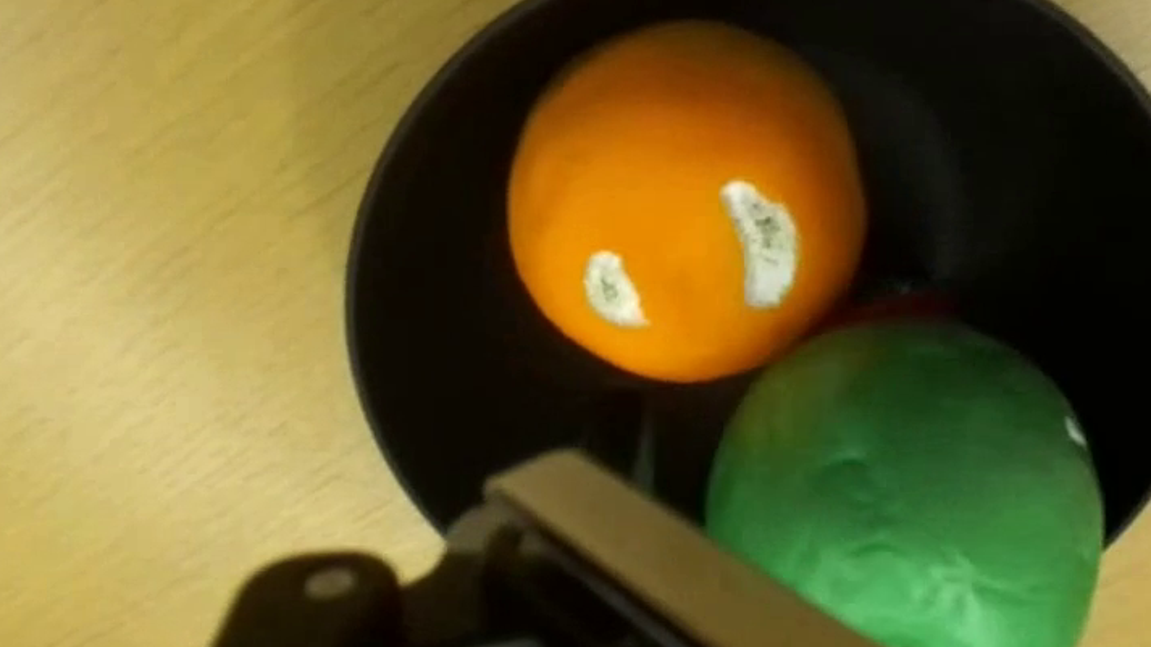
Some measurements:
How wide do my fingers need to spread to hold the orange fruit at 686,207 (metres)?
Something like 0.070 metres.
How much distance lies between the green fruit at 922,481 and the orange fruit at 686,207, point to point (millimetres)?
Just about 63 millimetres.
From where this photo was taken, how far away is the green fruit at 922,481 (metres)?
The green fruit at 922,481 sits about 0.202 metres away.
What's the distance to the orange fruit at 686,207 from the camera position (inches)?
Close to 8.4 inches.
